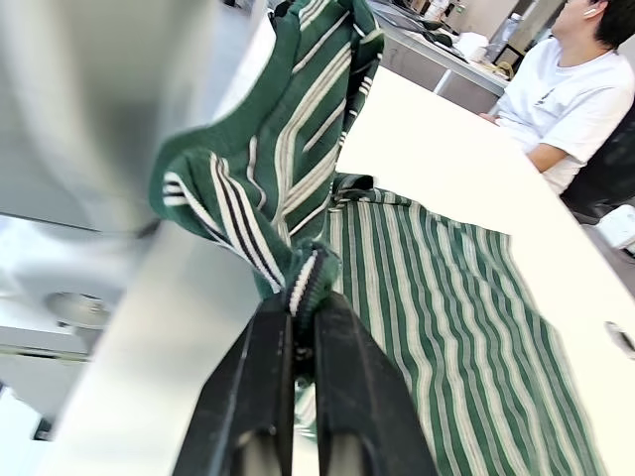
What's the range from the camera to the point at 598,414 (mm)? No need to be exact. Answer: around 270 mm
What's the range from the camera to the point at 60,315 (mm)? No need to be exact. Answer: around 252 mm
What's the range from the camera to the point at 120,367 (mm)? No need to be exact. Answer: around 165 mm
What's the range from the camera to the point at 87,320 (mm)? No need to be exact. Answer: around 259 mm
What's the range from the camera to the point at 338,366 (mm)? No need to be exact. Answer: around 61 mm
What's the range from the camera to the point at 627,331 (mm)? No need to be exact. Answer: around 378 mm
What distance is the point at 527,356 from the camera at (mm)? No need to be exact. Answer: around 283 mm
